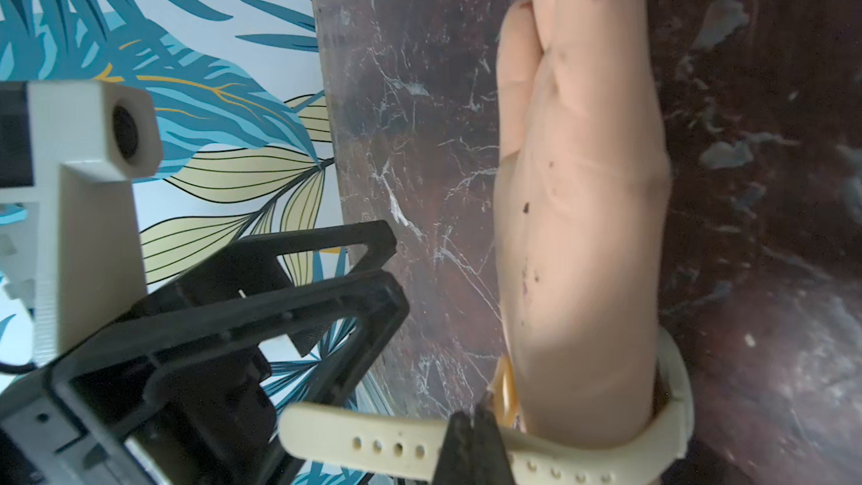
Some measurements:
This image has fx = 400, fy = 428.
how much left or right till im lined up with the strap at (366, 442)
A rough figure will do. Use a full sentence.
The arm's lateral step to align the jaws with the strap at (366, 442) is 3 cm left.
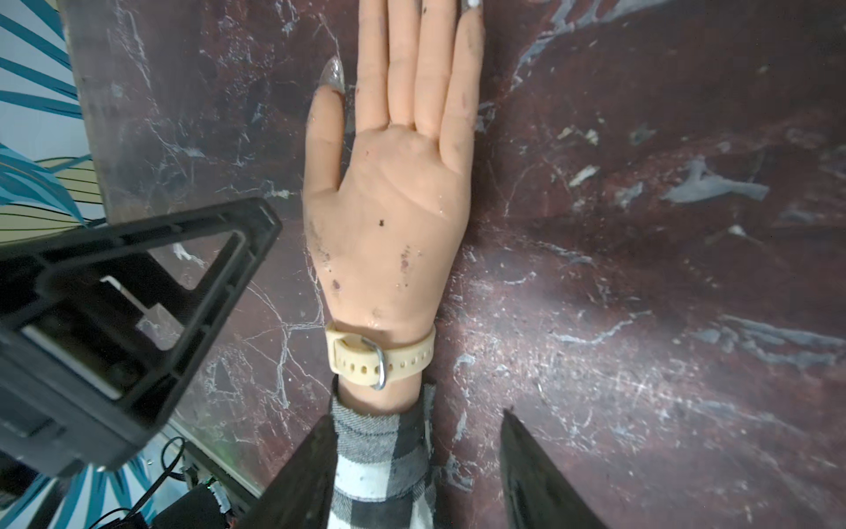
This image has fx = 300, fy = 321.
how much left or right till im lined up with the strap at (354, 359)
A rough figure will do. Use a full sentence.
The arm's lateral step to align the jaws with the strap at (354, 359) is 3 cm left.
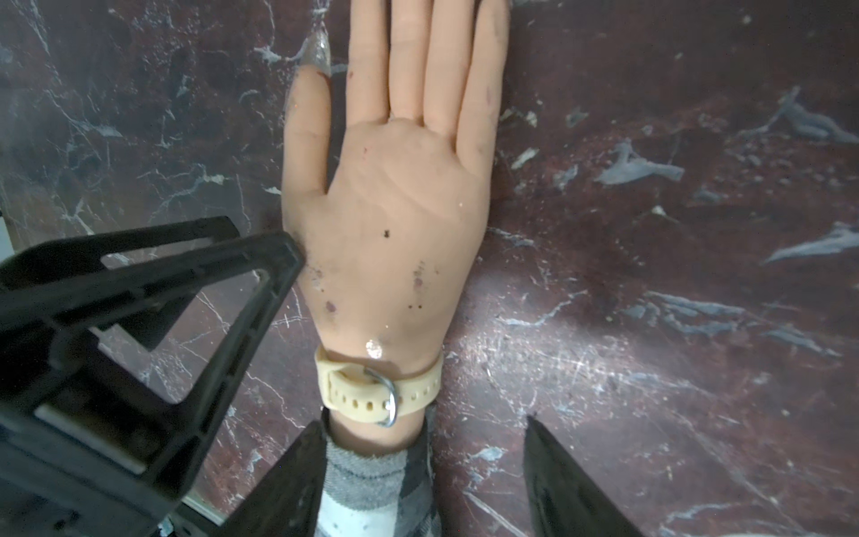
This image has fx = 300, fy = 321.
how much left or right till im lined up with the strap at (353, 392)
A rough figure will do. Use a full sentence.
The arm's lateral step to align the jaws with the strap at (353, 392) is 3 cm left.
